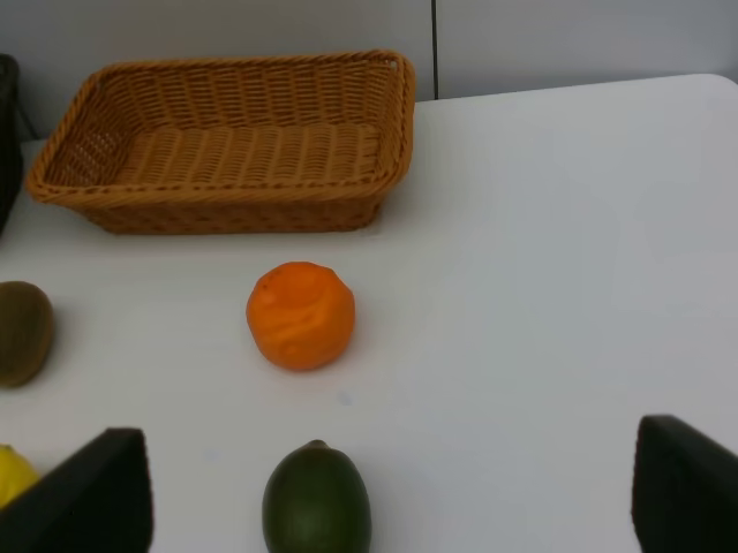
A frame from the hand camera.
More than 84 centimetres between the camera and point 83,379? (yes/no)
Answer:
No.
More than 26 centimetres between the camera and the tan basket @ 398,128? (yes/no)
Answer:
Yes.
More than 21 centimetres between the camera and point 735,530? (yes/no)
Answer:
No.
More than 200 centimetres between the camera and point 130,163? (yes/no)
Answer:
No.
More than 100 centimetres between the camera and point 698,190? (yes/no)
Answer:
No.
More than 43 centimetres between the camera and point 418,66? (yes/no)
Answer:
Yes.
